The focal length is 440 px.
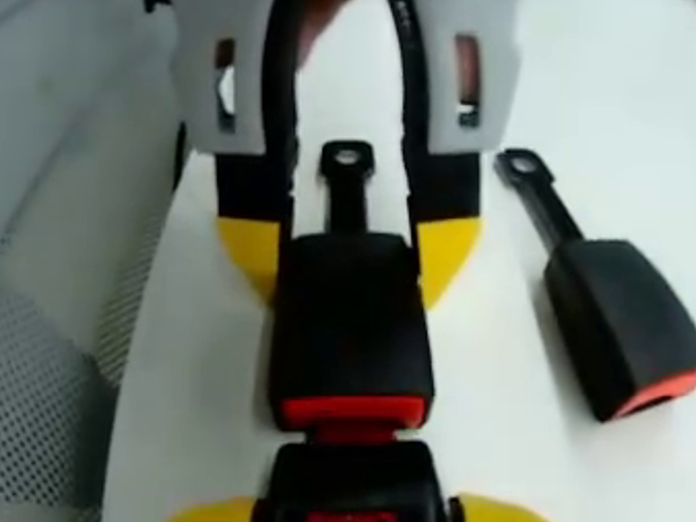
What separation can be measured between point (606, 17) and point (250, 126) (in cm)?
61.6

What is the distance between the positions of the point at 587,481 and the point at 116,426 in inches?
6.90

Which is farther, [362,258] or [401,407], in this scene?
[362,258]

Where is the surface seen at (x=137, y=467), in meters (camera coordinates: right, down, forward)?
(-0.075, 0.072, 0.130)

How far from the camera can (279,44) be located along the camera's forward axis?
0.107 meters

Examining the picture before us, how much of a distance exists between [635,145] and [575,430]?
8.77 inches

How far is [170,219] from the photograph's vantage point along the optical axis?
0.676 ft

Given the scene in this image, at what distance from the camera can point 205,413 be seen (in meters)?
0.144

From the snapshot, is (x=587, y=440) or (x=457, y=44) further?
(x=587, y=440)

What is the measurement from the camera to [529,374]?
15.2 centimetres

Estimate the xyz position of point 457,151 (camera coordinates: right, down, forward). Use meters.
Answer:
(0.032, -0.033, 0.123)

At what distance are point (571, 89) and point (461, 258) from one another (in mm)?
250

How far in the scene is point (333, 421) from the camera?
0.124m

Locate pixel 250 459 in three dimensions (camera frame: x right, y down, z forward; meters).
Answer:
(-0.033, 0.066, 0.134)

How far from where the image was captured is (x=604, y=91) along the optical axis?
0.998ft

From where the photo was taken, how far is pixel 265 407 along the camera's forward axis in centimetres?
14.6

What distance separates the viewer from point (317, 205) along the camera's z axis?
0.684 feet

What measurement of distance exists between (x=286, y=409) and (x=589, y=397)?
11.3 centimetres

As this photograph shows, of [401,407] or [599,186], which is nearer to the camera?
[401,407]

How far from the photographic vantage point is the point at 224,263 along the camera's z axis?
0.187 metres

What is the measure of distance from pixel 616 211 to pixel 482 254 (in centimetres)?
9.6

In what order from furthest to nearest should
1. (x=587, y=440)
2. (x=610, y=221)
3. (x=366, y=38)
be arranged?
(x=366, y=38), (x=610, y=221), (x=587, y=440)

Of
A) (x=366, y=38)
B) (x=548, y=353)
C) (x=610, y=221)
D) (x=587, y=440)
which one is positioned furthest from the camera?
(x=366, y=38)
